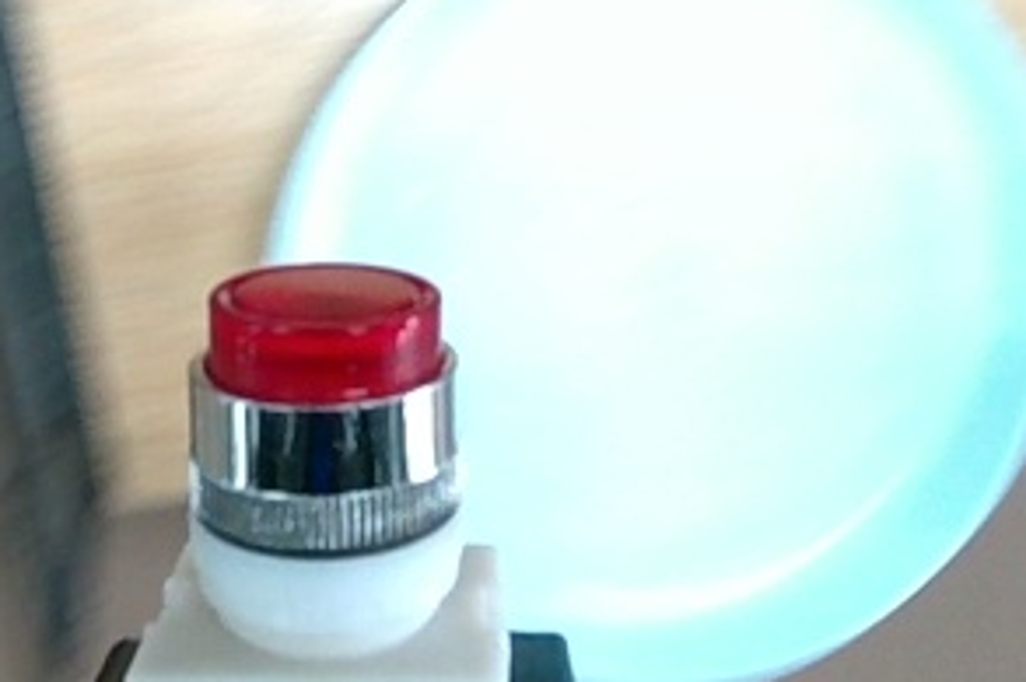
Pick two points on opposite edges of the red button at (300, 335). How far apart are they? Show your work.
Physical span ≈ 2.3 cm
Endpoints: (211, 335), (439, 335)
Span in the image = 439 - 211 = 228 px
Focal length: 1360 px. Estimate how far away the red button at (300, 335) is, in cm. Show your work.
Distance = focal length * physical span / span in the image = 1360 * 2.3 / 228 = 13.7 cm
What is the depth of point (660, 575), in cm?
33.5
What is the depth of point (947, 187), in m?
0.329
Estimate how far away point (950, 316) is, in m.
0.335
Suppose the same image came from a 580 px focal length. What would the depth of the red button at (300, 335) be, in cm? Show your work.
Distance = focal length * physical span / span in the image = 580 * 2.3 / 228 = 5.9 cm
